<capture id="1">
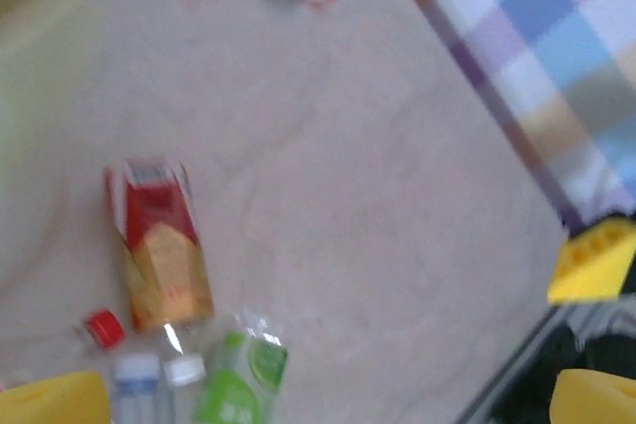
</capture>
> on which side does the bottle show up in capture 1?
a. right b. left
b
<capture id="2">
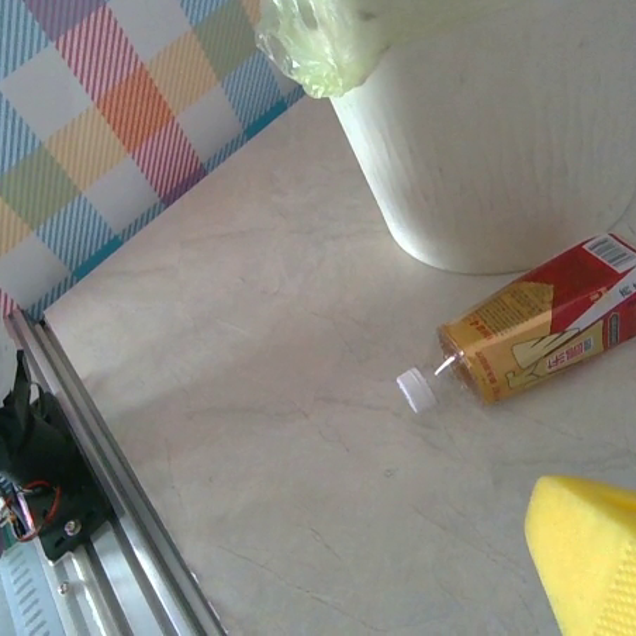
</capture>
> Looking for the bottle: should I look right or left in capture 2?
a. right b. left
a
